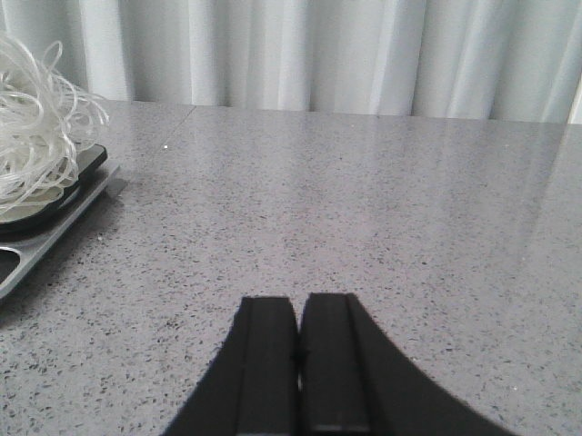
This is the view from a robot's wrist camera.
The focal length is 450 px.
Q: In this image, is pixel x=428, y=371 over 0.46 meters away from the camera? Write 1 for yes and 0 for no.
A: 0
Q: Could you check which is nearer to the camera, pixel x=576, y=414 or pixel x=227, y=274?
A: Pixel x=576, y=414 is nearer the lens.
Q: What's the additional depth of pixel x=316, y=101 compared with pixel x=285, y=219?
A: 0.336 meters more distance.
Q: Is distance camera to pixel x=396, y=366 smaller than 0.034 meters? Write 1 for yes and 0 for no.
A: 0
